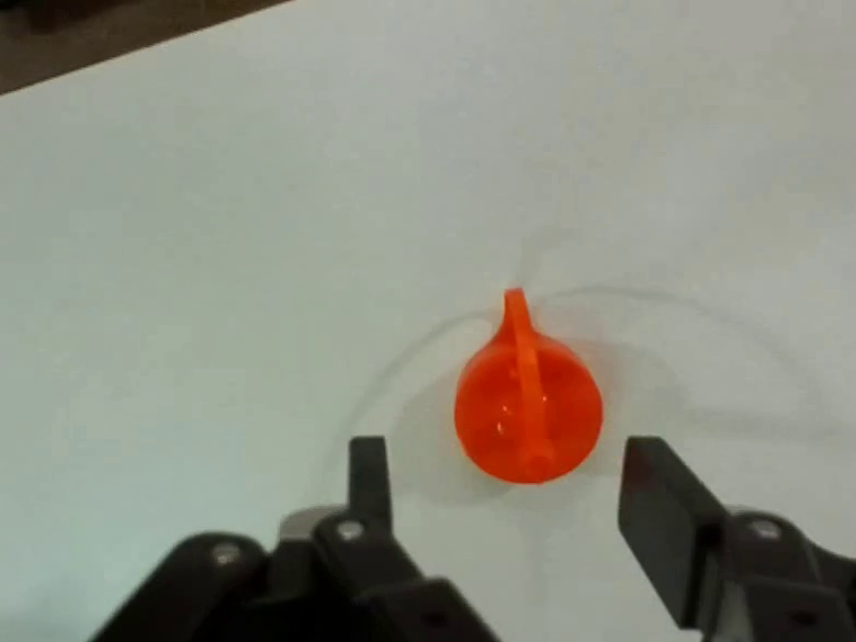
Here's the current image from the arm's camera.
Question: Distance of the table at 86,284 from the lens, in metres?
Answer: Approximately 0.244 m.

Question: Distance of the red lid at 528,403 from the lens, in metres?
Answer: Approximately 0.209 m.

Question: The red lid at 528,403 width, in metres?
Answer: Approximately 0.040 m.

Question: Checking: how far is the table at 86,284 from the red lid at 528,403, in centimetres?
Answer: Approximately 13.6 cm.

